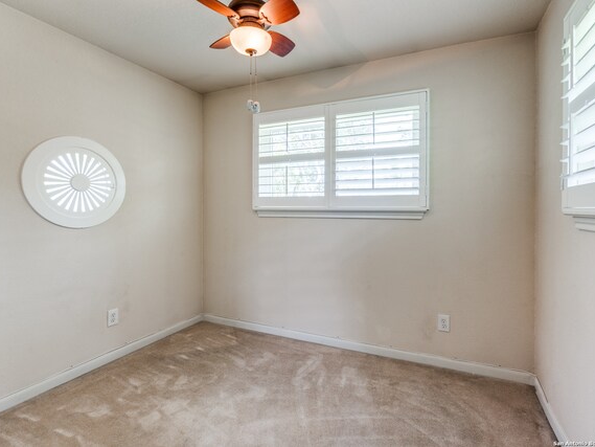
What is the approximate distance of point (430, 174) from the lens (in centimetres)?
233

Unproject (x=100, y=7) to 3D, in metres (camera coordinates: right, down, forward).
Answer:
(-1.18, -1.30, 1.93)

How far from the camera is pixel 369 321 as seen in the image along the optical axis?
258cm

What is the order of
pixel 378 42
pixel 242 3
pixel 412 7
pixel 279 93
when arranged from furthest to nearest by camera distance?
pixel 279 93 > pixel 378 42 > pixel 412 7 > pixel 242 3

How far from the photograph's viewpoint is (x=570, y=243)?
1.47 metres

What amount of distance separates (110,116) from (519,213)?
310 centimetres

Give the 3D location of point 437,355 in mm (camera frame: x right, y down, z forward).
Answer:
(1072, 1006, 2351)

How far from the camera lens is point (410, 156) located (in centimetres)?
236

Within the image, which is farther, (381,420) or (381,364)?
(381,364)

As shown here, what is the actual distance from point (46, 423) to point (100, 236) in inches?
47.9

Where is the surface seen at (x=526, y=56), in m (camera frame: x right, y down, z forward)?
(1.54, -1.13, 2.05)

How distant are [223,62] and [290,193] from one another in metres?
1.21

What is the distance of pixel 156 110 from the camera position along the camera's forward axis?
287 cm

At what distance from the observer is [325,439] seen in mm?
1637

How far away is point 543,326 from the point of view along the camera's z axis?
1892 millimetres

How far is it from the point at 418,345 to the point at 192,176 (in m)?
2.61

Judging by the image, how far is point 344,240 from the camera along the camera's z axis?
2.66 metres

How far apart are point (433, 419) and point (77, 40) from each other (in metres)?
3.39

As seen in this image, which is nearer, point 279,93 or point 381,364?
point 381,364

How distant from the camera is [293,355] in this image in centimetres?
257

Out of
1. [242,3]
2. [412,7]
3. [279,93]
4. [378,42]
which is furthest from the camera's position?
[279,93]

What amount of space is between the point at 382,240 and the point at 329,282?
60 centimetres
